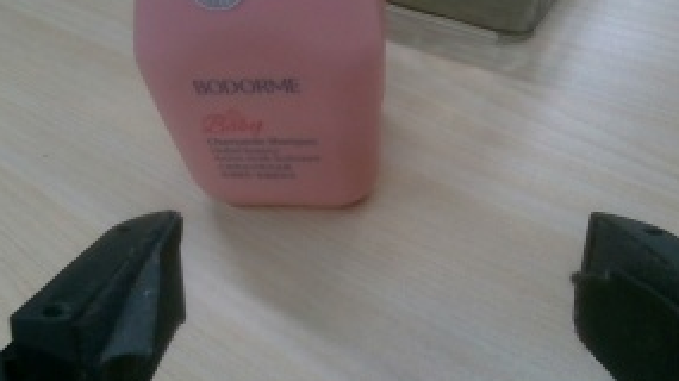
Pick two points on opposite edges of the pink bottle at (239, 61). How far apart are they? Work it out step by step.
Real span ≈ 6.7 cm
Endpoints: (136, 61), (384, 61)
Span in pixels = 384 - 136 = 248 px
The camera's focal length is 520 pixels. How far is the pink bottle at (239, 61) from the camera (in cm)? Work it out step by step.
Distance = focal length * real span / span in pixels = 520 * 6.7 / 248 = 14.0 cm
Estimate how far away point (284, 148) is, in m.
0.157
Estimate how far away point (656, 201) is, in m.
0.178
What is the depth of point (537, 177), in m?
0.189
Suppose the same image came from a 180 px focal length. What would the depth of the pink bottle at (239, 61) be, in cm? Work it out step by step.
Distance = focal length * real span / span in pixels = 180 * 6.7 / 248 = 4.9 cm
